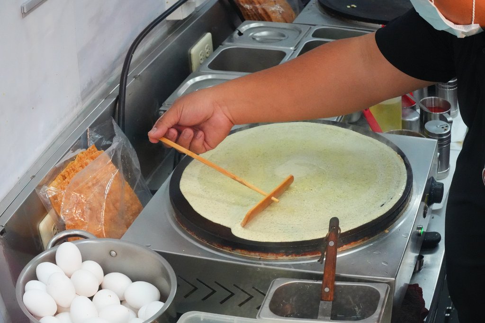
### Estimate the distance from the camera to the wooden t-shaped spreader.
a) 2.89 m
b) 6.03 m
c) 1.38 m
c) 1.38 m

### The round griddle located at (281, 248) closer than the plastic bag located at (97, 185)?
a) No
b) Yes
b) Yes

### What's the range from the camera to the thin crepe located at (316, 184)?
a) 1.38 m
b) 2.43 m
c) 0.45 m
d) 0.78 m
a) 1.38 m

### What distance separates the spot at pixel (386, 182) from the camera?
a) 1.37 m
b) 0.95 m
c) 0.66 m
a) 1.37 m

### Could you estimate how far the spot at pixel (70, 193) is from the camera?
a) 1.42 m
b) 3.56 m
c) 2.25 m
a) 1.42 m

